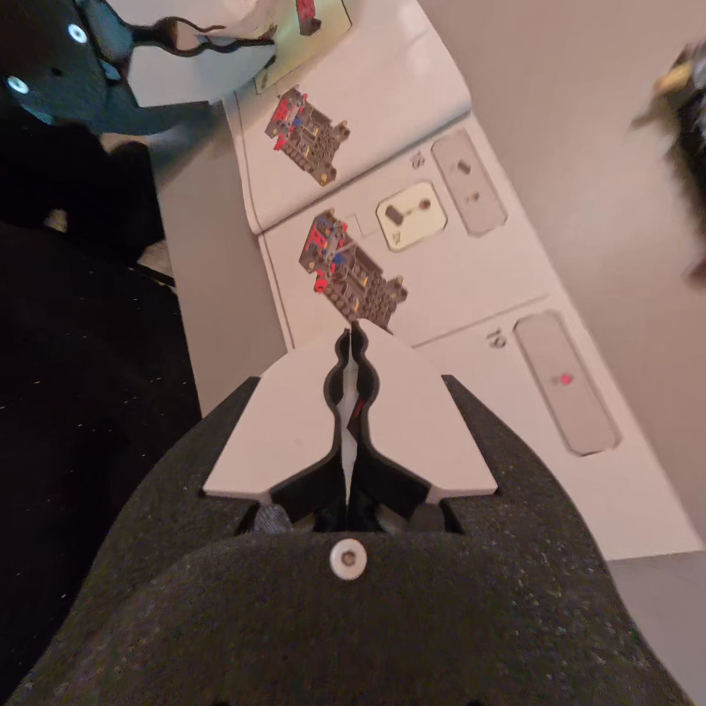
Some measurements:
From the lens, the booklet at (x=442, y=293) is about fourteen centimetres away.
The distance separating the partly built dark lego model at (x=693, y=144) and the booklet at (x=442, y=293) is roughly ten centimetres.
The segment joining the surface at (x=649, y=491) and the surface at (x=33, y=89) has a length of thirty-four centimetres.
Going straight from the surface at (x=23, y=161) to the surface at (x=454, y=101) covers thirty-one centimetres.
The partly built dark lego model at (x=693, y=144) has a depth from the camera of eleven centimetres.
